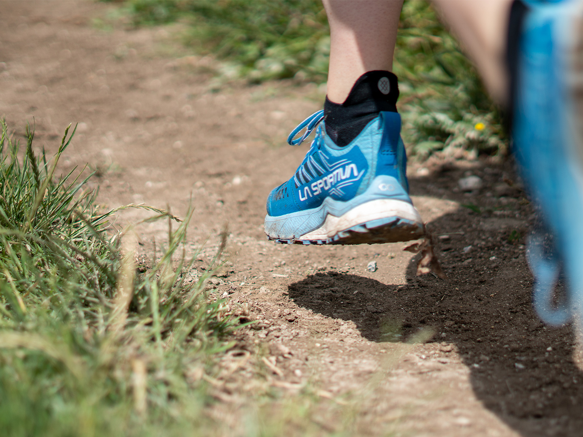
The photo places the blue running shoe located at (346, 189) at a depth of 41.1in.
